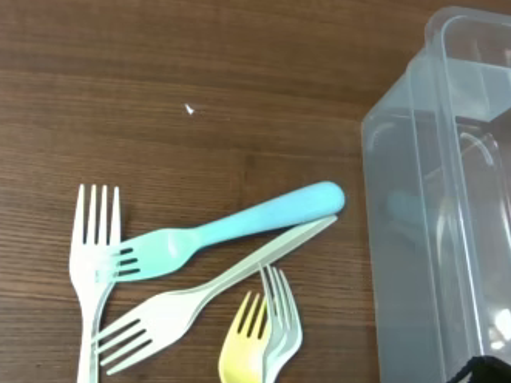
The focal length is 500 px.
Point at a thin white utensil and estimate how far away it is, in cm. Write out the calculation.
Location: (148, 328)
Edge pixels: (99, 357), (335, 216)
Size in the image = √((335 - 99)² + (357 - 216)²) = 275 px
True size ≈ 16.2 cm
Depth = focal length × true size / size in the image = 500 × 16.2 / 275 = 29.5 cm
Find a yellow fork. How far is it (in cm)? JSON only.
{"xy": [246, 342], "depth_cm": 27.8}
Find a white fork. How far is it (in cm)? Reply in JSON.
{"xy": [87, 254], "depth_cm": 27.4}
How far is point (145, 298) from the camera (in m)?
0.276
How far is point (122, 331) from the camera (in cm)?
26.6
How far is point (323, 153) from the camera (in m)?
0.333
